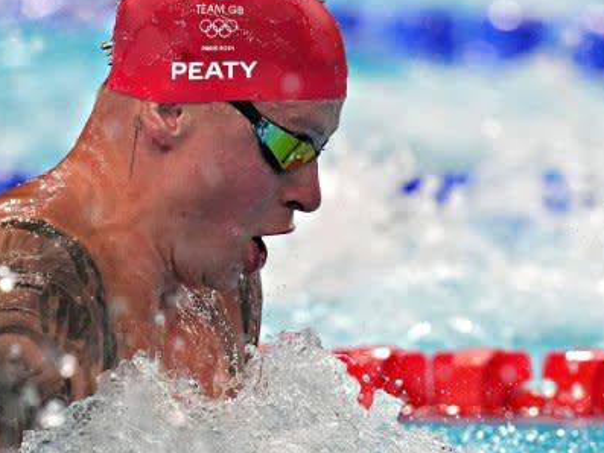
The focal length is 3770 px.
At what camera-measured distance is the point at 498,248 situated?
13677 millimetres

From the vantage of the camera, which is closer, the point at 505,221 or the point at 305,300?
the point at 305,300

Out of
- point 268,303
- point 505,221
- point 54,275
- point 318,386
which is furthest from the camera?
point 505,221

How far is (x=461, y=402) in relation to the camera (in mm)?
8896

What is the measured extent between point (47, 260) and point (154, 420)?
39 cm

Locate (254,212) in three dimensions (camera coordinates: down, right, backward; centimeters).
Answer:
(-2, -7, -537)

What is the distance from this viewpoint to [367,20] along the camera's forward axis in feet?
54.4

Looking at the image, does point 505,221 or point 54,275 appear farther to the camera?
point 505,221

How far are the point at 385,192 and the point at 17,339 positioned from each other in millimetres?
9744

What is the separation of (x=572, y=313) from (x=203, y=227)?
646cm

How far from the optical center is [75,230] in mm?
5202

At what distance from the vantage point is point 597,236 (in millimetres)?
13710

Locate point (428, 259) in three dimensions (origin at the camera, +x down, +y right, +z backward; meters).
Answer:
(0.12, 0.44, -13.27)

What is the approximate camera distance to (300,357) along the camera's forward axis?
250 inches

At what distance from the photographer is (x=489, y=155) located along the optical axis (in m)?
15.3

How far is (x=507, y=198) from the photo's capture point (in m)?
14.8

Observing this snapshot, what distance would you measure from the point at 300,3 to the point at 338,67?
108 millimetres

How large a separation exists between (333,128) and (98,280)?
19.9 inches

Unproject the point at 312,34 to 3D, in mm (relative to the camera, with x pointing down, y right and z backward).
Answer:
(-274, 15, -5370)

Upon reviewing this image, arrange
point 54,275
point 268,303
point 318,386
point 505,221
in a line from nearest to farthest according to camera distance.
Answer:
point 54,275 < point 318,386 < point 268,303 < point 505,221

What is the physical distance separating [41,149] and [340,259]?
2.87 metres

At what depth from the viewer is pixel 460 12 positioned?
16664 mm

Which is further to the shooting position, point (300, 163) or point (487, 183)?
point (487, 183)
